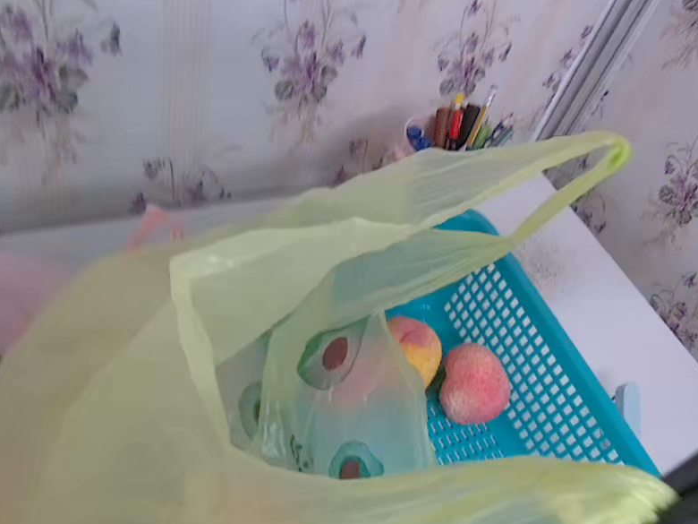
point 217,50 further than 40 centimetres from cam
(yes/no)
yes

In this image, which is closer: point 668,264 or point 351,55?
point 351,55

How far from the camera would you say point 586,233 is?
81.6 centimetres

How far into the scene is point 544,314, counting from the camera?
52.5 centimetres

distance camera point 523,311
54.9 centimetres

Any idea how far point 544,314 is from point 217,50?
36.0 centimetres

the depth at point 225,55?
58.7 centimetres

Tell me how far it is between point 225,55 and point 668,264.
62.6 centimetres

